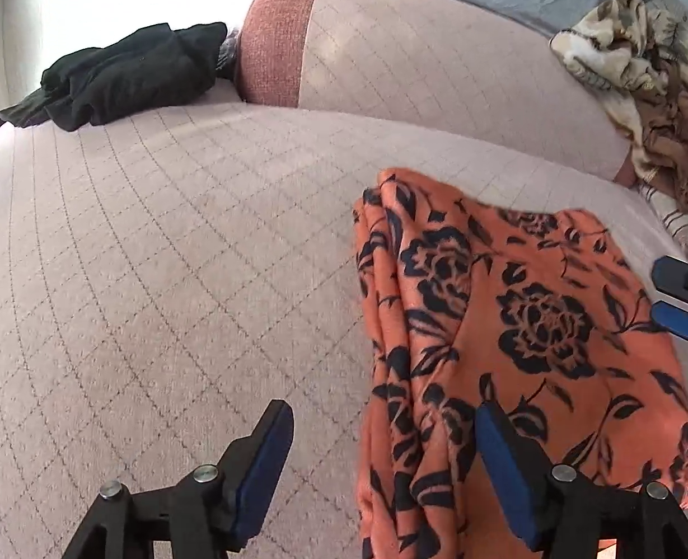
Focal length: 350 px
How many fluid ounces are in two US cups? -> Two US cups equal 16 US fluid ounces.
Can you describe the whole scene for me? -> A pale pink quilted sofa fills most of the view, with a folded orange floral cloth lying on its seat. A crumpled black cloth is at the back on the left, and a patterned brown and cream cloth hangs at the upper right. Black and blue gripper fingers reach in from the bottom and right edges.
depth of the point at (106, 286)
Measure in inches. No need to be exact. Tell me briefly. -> About 7 inches from the camera.
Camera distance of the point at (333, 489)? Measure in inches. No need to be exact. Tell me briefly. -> Maybe 5 inches.
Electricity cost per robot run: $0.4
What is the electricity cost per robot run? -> $0.4
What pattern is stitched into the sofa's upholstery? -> A diamond-like crisscross pattern
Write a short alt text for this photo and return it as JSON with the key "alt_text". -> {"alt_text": "Folded orange fabric with a dark floral print on a pale quilted sofa, with gripper fingers in the foreground"}
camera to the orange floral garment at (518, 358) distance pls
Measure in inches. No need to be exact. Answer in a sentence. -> It's about 6 inches away.
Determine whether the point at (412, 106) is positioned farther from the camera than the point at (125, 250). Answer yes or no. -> yes
